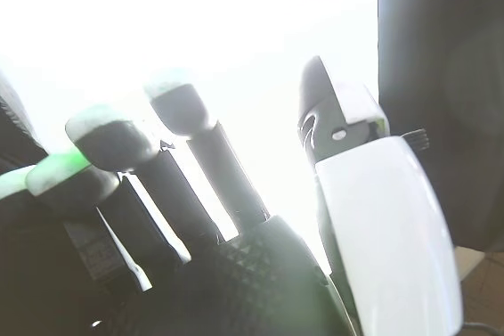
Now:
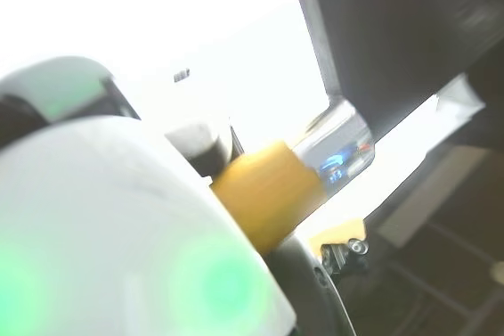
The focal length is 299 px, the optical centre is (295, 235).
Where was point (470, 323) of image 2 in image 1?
out of view
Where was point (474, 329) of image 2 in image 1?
out of view
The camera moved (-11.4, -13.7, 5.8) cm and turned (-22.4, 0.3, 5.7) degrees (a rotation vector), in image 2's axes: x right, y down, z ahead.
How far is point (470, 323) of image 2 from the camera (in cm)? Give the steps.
Match in image 1: out of view, so can't triangulate
Depth by eye ≈ 195.5 cm
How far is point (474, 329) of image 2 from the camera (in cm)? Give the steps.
Match in image 1: out of view, so can't triangulate
Depth by eye ≈ 194.0 cm
